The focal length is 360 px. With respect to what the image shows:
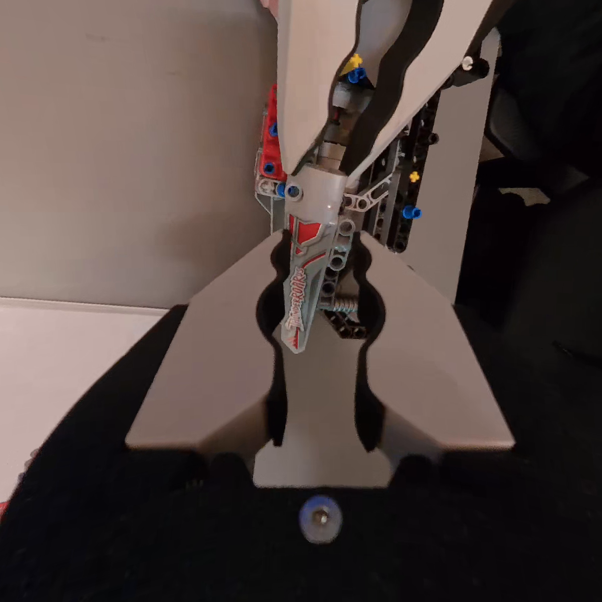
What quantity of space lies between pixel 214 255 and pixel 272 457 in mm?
138

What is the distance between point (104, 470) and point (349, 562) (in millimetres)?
42

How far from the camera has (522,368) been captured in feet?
0.25

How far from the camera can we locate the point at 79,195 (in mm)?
155

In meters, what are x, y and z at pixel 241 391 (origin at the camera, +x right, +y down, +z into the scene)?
(-0.012, 0.018, 0.075)

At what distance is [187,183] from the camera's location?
6.75 inches

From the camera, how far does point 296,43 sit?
10.3 cm

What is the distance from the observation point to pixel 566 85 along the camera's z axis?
0.865 ft

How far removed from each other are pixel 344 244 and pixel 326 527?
110 mm

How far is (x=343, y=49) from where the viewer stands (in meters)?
0.10

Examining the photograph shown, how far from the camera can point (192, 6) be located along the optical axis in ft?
0.49

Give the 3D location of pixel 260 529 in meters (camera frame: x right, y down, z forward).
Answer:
(-0.005, 0.031, 0.052)

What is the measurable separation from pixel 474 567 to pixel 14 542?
0.06 m

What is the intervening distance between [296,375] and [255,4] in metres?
0.20

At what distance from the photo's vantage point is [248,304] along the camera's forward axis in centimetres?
9.7

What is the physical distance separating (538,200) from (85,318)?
0.50 m

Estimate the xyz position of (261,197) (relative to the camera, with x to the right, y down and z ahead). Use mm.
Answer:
(-19, -55, 182)

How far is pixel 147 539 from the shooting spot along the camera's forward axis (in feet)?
0.17
